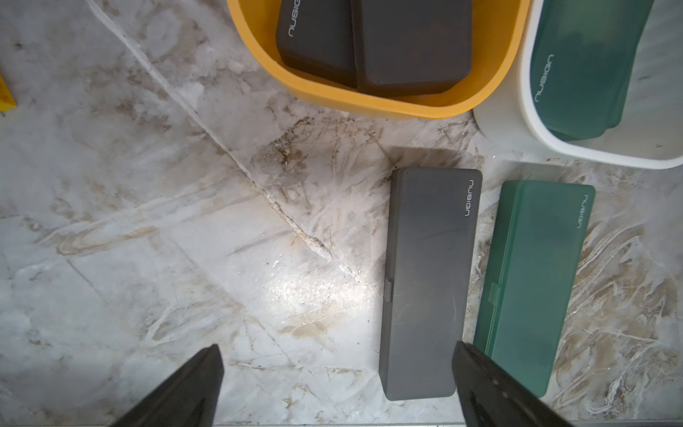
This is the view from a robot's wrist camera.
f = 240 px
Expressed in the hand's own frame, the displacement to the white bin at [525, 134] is 12 cm right, 7 cm up and 10 cm forward.
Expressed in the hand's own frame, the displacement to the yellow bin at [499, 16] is 10 cm right, 13 cm up and 12 cm forward.
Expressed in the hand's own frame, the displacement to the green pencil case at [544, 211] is 18 cm right, 0 cm up and 12 cm forward.
